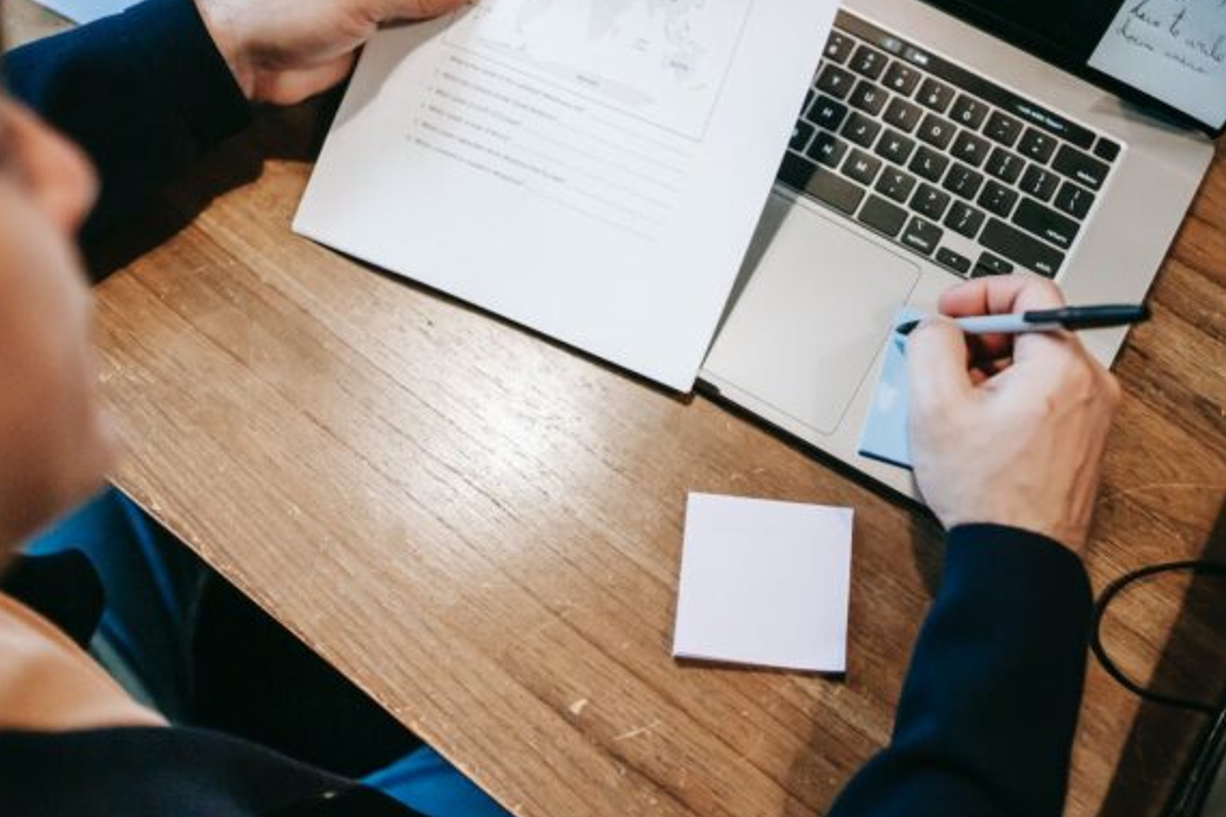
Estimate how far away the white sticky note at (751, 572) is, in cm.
59.7
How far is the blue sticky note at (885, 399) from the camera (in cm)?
62.1
